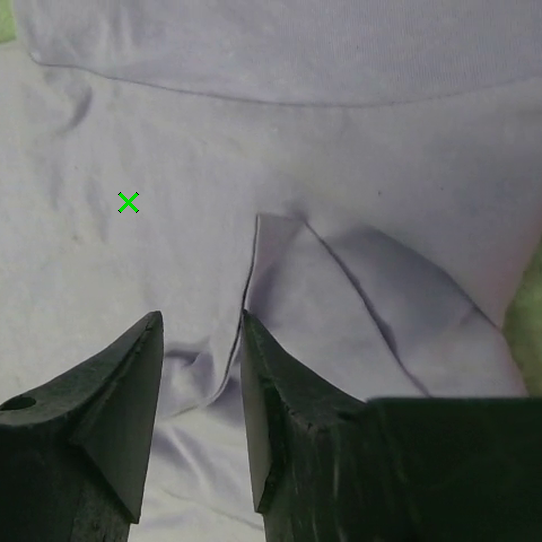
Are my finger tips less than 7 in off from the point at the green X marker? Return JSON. {"answer": true}
